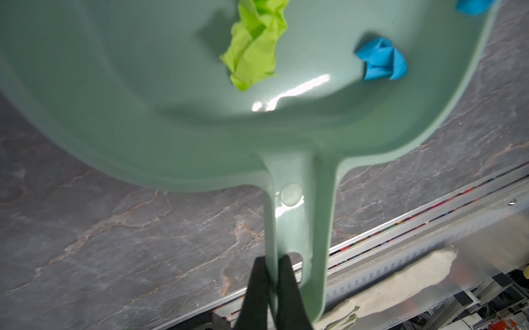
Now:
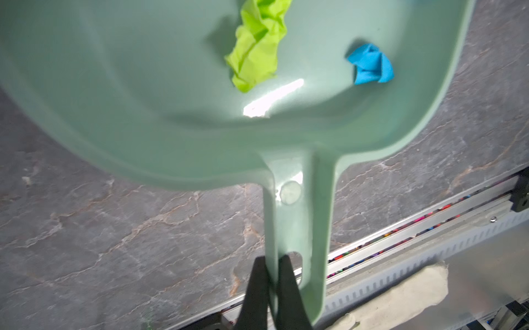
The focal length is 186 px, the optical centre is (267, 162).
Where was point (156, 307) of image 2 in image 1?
[132, 314]
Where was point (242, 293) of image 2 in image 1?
[236, 291]
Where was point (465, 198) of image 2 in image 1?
[489, 181]
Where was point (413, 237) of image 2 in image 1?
[426, 223]
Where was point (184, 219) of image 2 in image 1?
[152, 219]
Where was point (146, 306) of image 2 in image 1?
[119, 315]
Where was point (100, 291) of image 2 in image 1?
[52, 307]
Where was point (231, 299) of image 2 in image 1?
[223, 297]
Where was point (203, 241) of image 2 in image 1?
[182, 244]
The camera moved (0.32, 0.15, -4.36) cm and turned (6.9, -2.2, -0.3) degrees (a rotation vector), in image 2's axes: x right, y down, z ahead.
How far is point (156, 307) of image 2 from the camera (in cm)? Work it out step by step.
Match in image 1: (132, 314)
Lens distortion: small, but non-square pixels can throw off triangulation
Depth: about 19.6 cm
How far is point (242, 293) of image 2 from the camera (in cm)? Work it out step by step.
Match in image 1: (236, 291)
Lens distortion: small, but non-square pixels can throw off triangulation
Depth: about 21.7 cm
